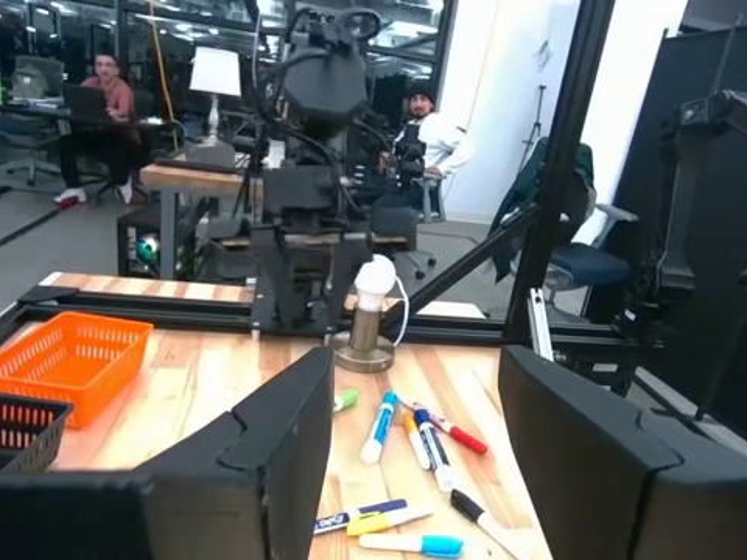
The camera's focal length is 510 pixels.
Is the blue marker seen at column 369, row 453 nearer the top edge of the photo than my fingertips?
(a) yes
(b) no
b
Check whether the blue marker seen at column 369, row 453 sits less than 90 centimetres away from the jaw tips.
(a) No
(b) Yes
b
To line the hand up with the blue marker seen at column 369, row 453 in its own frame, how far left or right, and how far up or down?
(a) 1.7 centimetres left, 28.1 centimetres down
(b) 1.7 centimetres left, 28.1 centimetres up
a
